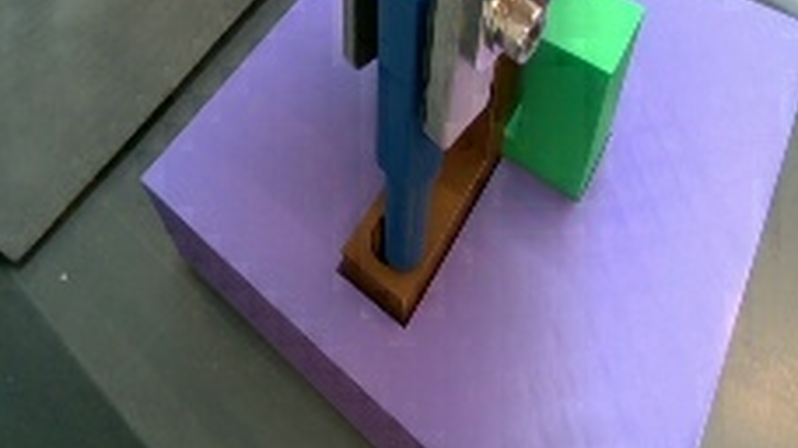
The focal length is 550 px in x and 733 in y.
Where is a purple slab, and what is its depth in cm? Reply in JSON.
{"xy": [551, 390], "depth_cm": 19.0}
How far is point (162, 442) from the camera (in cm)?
24.7
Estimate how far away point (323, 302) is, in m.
0.21
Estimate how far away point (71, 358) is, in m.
0.27
